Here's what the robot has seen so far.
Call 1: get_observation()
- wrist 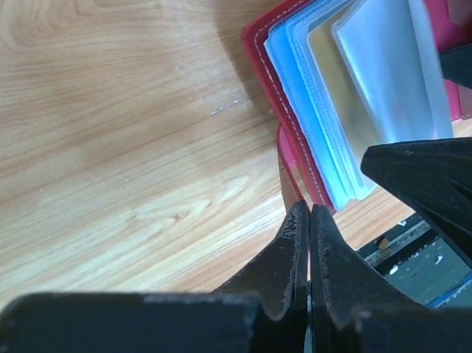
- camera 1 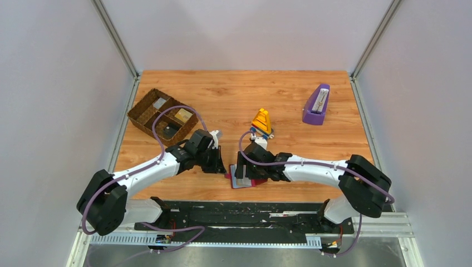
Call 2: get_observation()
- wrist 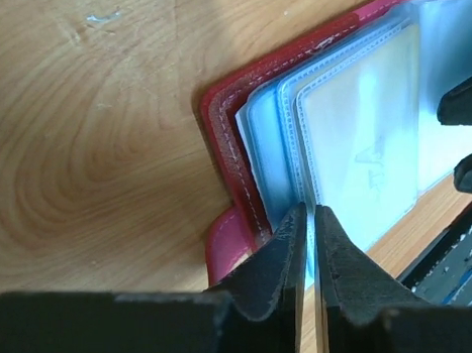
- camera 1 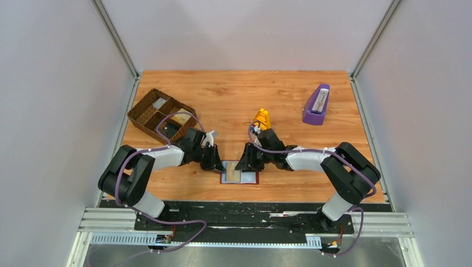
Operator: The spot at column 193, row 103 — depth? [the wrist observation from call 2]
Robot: 11.5 centimetres
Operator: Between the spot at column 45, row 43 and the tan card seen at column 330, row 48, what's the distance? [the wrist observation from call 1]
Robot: 9.7 centimetres
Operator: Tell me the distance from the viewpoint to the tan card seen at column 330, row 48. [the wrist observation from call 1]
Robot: 16.3 centimetres
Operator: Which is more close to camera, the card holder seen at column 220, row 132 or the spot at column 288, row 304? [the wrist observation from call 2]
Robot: The spot at column 288, row 304
